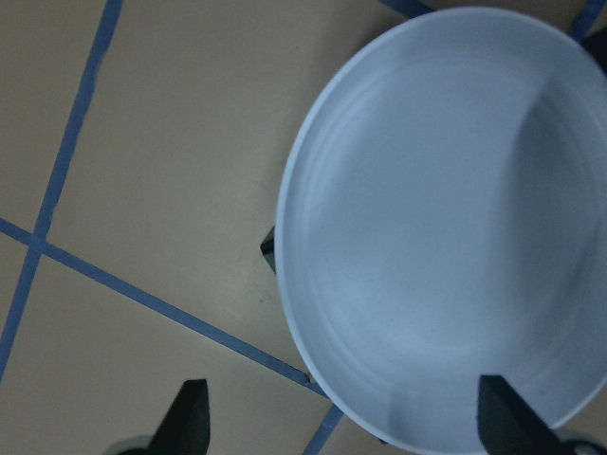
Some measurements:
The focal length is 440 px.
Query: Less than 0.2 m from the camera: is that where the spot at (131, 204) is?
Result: No
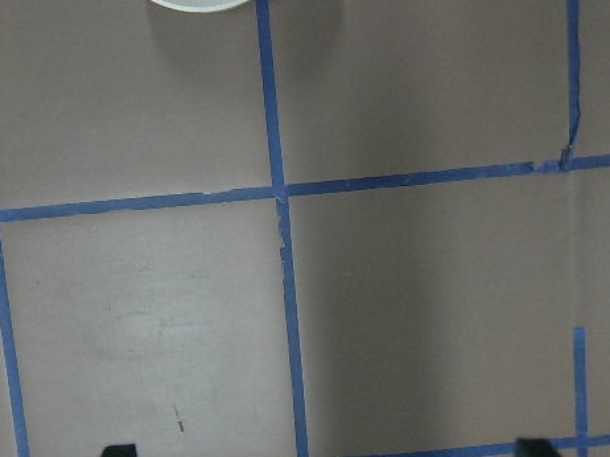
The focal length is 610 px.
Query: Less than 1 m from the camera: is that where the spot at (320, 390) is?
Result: Yes
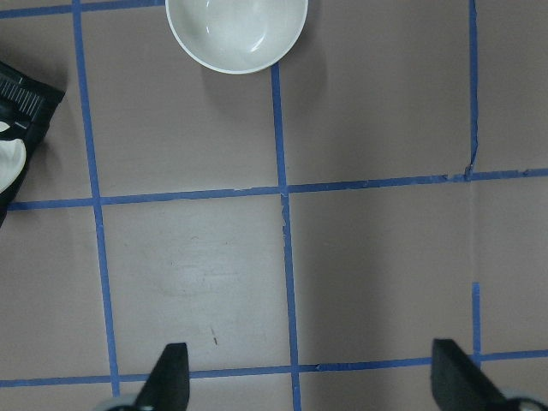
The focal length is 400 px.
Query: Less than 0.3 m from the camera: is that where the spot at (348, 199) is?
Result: No
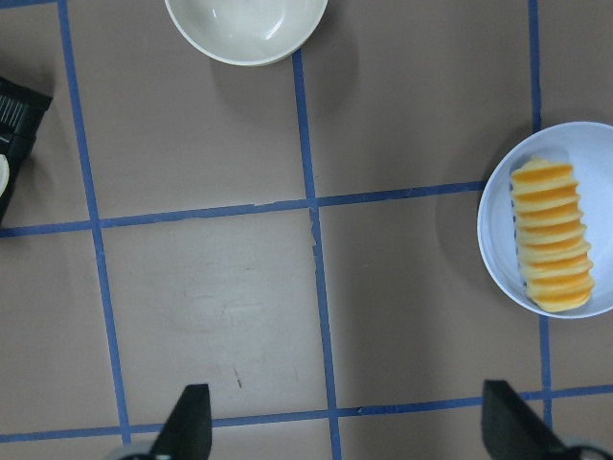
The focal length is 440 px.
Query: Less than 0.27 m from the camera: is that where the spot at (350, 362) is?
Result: No
